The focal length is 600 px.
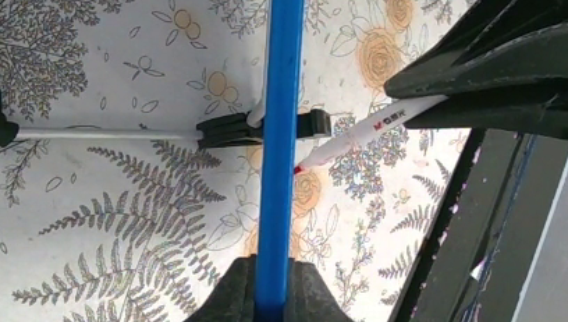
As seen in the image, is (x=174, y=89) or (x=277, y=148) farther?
(x=174, y=89)

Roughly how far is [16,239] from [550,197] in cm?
45.5

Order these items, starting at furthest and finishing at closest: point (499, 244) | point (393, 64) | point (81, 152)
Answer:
point (499, 244), point (393, 64), point (81, 152)

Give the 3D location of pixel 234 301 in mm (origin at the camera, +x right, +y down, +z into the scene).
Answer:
(-9, 26, 107)

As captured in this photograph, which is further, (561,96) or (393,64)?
(393,64)

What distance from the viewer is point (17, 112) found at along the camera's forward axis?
0.257 m

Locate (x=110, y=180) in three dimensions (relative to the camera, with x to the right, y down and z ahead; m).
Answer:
(-0.081, 0.010, 0.282)

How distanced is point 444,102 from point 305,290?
177mm

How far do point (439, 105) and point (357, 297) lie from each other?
163 mm

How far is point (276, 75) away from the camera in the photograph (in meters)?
0.108

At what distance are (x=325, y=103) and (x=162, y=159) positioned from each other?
11.5 centimetres

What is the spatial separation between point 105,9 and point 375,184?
0.665 ft

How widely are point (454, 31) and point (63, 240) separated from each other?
19.4 cm

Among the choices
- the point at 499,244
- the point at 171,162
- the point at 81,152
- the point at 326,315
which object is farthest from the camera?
the point at 499,244

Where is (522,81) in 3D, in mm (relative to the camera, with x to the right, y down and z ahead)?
(91, -30, 229)

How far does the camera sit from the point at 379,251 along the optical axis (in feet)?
1.309

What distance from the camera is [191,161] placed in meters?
0.309

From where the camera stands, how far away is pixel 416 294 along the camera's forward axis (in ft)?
1.387

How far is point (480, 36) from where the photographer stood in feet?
0.789

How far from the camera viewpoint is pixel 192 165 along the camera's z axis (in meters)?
0.310

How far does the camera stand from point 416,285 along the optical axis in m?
0.423

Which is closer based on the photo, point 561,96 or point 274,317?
point 274,317

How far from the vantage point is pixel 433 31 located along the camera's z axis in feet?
1.422
